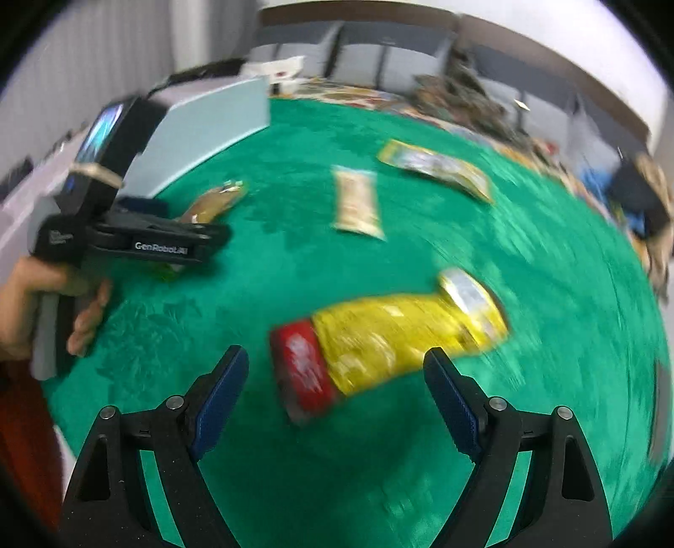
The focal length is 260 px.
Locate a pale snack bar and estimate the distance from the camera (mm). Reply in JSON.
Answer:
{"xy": [358, 202], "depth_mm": 226}

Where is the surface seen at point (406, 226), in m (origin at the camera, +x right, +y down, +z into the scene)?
(0.067, -0.048, 0.232)

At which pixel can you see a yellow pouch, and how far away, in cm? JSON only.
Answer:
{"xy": [438, 167], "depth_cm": 27.4}

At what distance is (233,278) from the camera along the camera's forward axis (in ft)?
0.604

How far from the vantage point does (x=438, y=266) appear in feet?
0.662

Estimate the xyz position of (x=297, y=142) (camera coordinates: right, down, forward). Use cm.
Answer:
(-5.4, -20.0, 34.3)

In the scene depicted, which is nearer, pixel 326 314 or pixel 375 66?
pixel 326 314

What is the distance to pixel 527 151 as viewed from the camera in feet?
2.248

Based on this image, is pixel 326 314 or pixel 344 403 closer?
pixel 344 403

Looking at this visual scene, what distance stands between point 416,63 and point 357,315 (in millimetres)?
1270

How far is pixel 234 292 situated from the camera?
6.93 inches

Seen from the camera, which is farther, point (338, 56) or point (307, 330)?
point (338, 56)

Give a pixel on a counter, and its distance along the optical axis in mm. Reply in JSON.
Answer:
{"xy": [295, 274], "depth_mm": 189}

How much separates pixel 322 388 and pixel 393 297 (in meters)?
0.074

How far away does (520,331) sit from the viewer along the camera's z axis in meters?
0.164

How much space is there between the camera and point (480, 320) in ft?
0.531

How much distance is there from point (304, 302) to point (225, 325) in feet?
0.183

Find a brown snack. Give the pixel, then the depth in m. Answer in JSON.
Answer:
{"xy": [215, 202], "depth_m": 0.208}

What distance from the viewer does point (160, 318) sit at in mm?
158

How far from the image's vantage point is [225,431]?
11.8 centimetres

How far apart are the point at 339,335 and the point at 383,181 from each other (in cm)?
20.1
